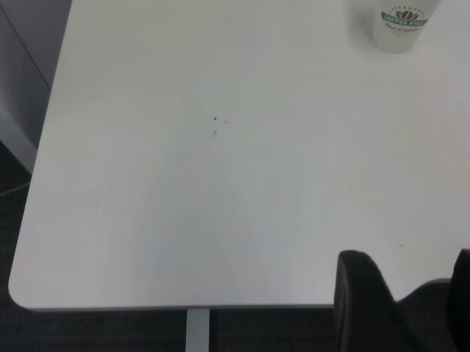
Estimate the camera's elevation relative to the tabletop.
about 19 inches
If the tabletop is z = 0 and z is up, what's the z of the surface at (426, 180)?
about 0 inches
